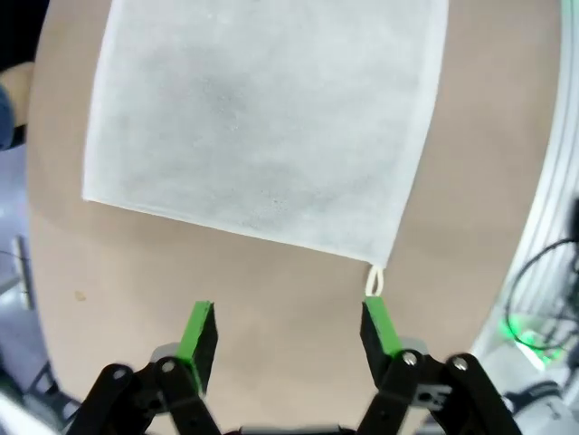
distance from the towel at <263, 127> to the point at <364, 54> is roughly 11.2 centimetres
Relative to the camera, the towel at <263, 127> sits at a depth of 28.7 centimetres.
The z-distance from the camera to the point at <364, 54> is 25.8 centimetres.
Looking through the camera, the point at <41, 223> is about 34.9 centimetres away.
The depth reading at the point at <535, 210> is 40.9 centimetres.
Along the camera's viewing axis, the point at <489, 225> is 28.8 centimetres out.
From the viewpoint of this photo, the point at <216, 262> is 33.1 centimetres away.
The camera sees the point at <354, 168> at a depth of 28.9 centimetres.
